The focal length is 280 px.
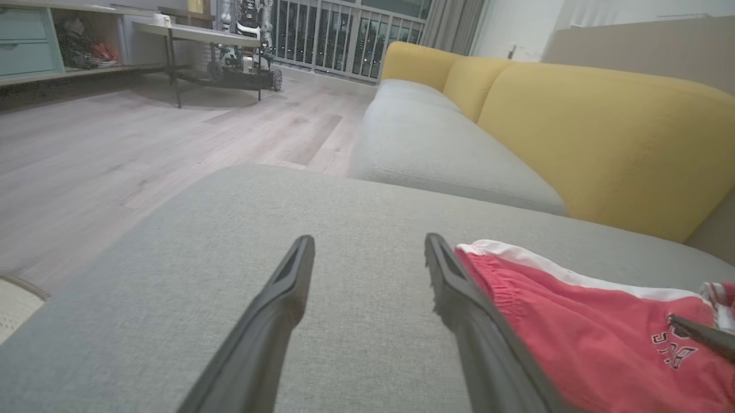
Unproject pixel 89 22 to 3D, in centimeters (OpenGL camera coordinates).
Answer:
(-192.4, 135.7, -179.2)

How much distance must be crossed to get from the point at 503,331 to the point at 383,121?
102.7 centimetres

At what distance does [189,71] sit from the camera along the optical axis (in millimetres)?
2657

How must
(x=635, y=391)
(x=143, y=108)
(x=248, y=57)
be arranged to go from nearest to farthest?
(x=635, y=391) → (x=143, y=108) → (x=248, y=57)

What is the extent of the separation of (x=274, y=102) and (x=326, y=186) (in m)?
2.33

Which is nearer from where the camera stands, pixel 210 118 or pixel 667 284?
pixel 667 284

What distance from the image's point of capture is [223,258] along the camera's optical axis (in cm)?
28.0

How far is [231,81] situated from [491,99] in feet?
7.45

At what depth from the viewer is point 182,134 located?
147.4 cm

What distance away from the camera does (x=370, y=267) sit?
29.9 cm

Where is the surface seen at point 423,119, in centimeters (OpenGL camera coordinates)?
(22.2, 39.6, -111.6)

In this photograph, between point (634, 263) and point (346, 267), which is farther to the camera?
point (634, 263)

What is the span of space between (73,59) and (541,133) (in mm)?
2651

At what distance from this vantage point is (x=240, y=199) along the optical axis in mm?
379

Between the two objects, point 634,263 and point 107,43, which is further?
point 107,43

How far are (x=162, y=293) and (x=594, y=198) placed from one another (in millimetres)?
904

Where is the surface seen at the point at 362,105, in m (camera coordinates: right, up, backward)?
(-0.058, 1.281, -3.155)

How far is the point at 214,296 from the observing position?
24.0cm

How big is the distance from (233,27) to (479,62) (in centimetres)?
218.3

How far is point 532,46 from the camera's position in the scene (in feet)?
6.01

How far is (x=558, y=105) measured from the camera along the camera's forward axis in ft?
3.01

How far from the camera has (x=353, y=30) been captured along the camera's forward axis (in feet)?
11.94

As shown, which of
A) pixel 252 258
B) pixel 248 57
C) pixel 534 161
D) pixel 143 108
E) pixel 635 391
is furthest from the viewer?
pixel 248 57
